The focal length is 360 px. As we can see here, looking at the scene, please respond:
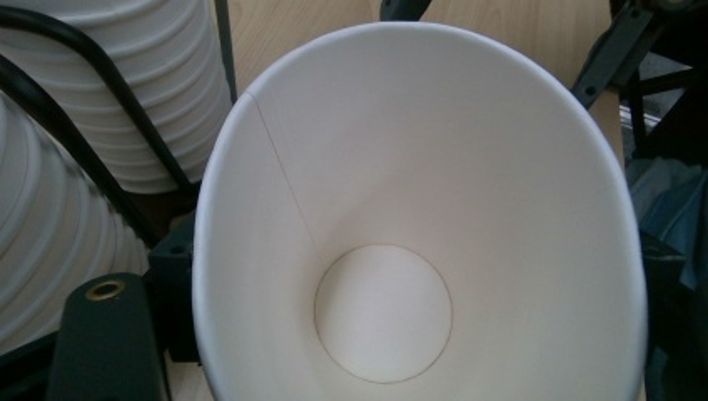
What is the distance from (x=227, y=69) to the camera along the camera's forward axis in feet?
0.697

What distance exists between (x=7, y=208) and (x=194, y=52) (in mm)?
97

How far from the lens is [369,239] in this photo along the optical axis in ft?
0.511

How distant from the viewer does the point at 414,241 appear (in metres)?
0.144

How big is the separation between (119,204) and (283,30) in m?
0.219

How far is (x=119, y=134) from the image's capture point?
16.5 cm

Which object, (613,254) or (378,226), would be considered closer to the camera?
(613,254)

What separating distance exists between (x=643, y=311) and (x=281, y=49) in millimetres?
299

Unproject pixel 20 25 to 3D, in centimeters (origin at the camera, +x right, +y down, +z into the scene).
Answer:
(-10.1, -5.3, 11.0)

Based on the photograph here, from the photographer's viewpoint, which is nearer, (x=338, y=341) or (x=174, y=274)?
(x=174, y=274)

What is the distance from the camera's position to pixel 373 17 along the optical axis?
0.333 meters

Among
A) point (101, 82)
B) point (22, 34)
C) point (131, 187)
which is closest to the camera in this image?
point (22, 34)

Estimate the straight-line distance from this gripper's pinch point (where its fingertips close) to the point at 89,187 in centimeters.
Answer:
11.1

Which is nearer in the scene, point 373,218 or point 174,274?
point 174,274

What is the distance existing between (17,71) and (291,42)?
226mm

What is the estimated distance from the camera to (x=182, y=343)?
2.86 inches

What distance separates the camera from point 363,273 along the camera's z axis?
0.158 meters

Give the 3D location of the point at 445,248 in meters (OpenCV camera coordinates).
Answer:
(0.032, 0.017, 0.127)

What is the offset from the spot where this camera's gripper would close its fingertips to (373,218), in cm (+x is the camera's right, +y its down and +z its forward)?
(-0.3, 0.5, 2.4)

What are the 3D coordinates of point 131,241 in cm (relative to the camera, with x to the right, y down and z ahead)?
(-10.2, 1.9, 16.5)

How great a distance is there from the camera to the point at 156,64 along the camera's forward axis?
5.70 inches

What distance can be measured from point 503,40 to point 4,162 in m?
0.369

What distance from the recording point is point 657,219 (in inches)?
11.40

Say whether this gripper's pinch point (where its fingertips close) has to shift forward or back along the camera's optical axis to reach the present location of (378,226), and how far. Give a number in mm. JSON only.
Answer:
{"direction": "forward", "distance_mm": 32}

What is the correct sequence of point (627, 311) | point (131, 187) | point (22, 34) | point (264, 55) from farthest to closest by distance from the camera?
point (264, 55) > point (131, 187) > point (22, 34) > point (627, 311)

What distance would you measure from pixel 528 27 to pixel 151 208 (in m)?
0.372

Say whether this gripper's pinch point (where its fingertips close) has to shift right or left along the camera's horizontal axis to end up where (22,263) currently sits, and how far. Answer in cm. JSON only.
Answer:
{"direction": "left", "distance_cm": 10.3}
